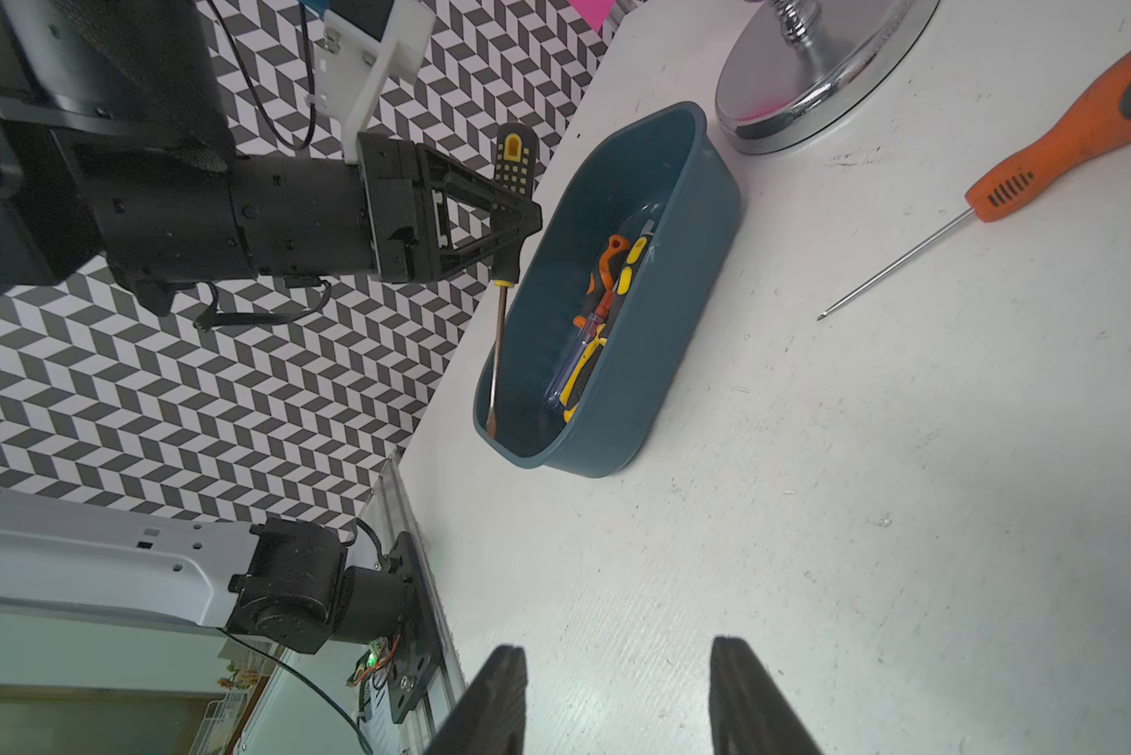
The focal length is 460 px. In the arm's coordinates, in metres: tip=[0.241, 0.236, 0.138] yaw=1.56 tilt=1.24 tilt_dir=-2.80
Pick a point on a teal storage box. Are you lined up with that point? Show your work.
Teal storage box: pixel (693, 196)
Spot straight below the gripper: (588, 654)
Gap right in the picture ~ 0.009 m
Gap up in the picture ~ 0.224 m
Picture right, in the arm's axes = (cos(yaw), sin(yaw)) = (cos(1.56), sin(1.56)) = (0.011, 1.000)
Picture up, in the arm's axes = (-sin(yaw), cos(yaw)) = (-1.000, 0.011)
Move = gap right * picture right + gap up * picture up = 0.009 * (0.011, 1.000) + 0.224 * (-1.000, 0.011) = (-0.224, 0.011) m
New position = tip + move = (0.241, 0.236) + (-0.224, 0.011) = (0.017, 0.247) m
Length of the move = sqrt((-0.224)**2 + 0.011**2) = 0.224 m
Lined up (within 0.02 m)? 0.224 >= 0.02, so no
